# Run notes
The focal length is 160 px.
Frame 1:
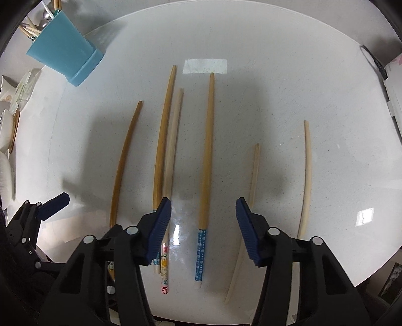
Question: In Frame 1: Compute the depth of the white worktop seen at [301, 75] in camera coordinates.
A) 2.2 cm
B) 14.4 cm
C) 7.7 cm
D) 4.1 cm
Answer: B) 14.4 cm

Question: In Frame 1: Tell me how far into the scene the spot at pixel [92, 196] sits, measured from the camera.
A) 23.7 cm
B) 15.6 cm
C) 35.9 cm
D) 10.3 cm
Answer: B) 15.6 cm

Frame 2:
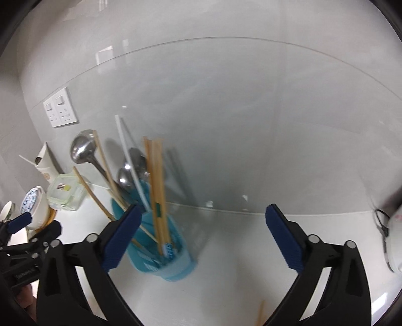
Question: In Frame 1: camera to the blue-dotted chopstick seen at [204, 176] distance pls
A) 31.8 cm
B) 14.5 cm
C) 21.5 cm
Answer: B) 14.5 cm

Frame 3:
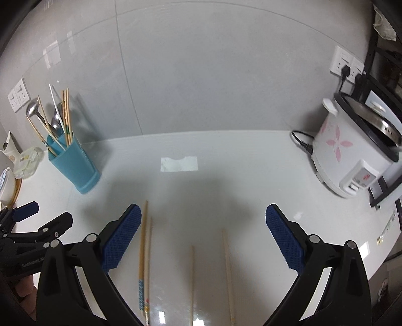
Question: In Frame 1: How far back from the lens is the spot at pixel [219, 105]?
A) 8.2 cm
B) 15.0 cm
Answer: B) 15.0 cm

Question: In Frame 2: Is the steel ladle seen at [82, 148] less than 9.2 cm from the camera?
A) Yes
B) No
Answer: B) No

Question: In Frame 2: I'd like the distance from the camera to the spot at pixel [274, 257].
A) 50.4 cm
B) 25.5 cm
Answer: B) 25.5 cm

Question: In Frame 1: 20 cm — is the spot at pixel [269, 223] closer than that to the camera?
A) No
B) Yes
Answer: B) Yes

